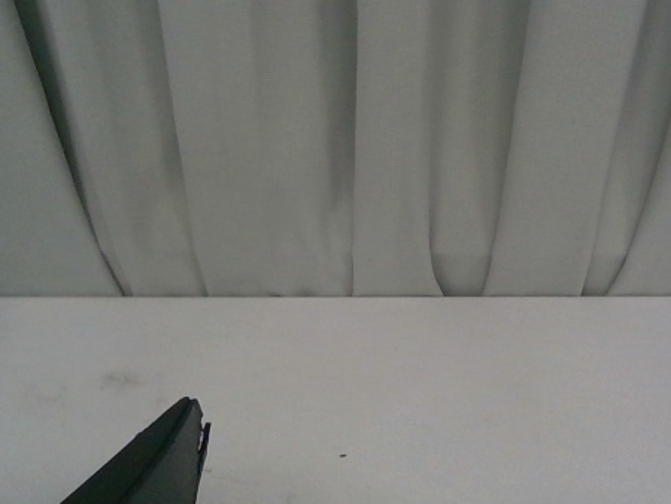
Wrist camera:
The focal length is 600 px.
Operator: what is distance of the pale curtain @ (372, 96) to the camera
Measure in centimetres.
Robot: 44.5
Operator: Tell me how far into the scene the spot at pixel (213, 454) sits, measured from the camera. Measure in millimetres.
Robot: 421
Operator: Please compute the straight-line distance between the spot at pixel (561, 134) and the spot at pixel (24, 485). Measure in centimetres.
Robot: 46.1
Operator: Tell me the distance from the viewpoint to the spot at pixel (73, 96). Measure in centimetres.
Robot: 46.7
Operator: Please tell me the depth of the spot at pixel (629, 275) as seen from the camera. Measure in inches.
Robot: 21.7
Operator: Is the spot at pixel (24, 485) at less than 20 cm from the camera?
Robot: nope
